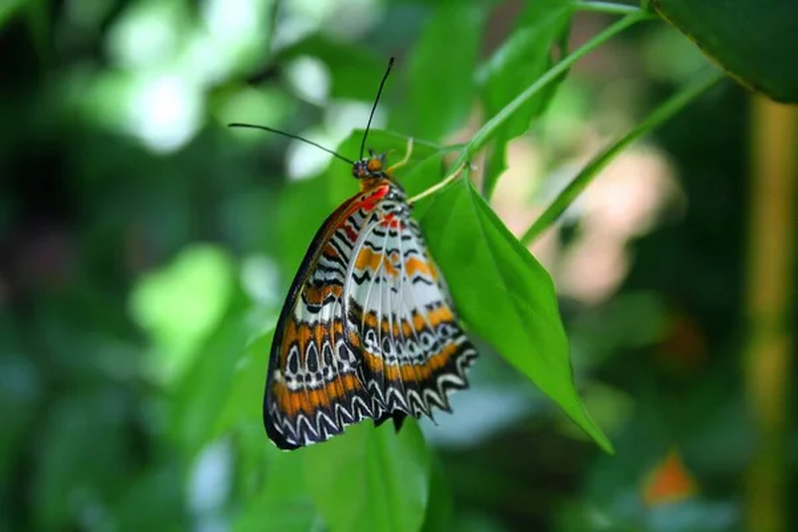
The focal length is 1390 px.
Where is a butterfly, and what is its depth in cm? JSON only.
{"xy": [365, 321], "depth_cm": 23.4}
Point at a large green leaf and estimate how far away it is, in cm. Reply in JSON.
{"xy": [503, 293], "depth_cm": 20.3}
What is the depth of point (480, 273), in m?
0.207
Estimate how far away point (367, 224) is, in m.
0.234
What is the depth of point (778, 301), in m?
0.322
